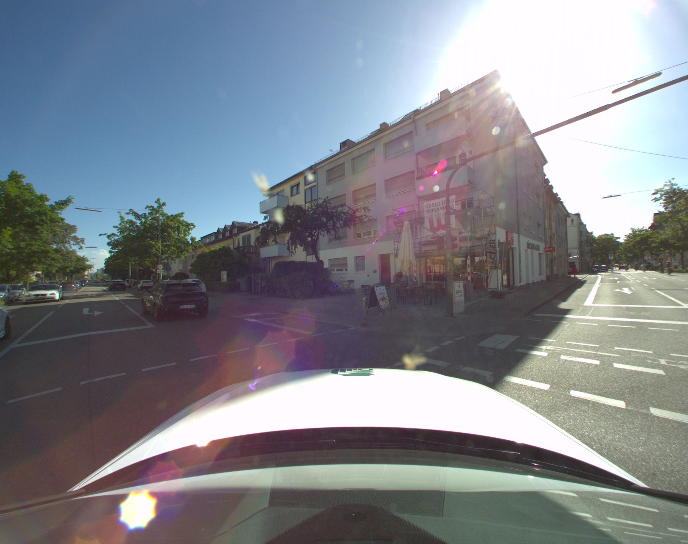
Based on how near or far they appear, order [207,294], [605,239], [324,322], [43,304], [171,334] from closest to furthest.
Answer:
[171,334], [324,322], [207,294], [43,304], [605,239]

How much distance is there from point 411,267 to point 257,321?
8053 mm

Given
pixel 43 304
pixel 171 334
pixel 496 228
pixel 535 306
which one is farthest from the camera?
pixel 43 304

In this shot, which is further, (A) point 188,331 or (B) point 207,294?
(B) point 207,294

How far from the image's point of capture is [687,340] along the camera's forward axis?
551 centimetres

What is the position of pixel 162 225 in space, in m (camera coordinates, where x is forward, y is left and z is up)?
(29.11, 21.10, 5.06)

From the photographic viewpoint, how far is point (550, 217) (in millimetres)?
28483

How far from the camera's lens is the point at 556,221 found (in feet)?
109

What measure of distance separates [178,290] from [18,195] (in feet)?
61.3

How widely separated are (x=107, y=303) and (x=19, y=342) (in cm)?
1335

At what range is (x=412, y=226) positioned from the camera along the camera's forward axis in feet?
54.2

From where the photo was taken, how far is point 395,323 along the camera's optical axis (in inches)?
330

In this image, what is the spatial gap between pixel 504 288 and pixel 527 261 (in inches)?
264

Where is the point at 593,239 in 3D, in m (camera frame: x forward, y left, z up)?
(64.74, -61.60, 7.61)

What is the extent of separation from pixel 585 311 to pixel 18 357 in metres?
16.6

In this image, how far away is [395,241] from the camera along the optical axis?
63.0 ft

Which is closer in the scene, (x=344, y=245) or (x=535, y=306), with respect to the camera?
(x=535, y=306)

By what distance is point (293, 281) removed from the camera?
1583 cm

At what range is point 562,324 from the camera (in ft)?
25.1

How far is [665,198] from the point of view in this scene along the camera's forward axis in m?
36.1

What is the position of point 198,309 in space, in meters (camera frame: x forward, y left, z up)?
(9.82, 5.75, -1.45)

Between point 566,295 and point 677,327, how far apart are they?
10.3 m

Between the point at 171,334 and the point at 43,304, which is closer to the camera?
the point at 171,334
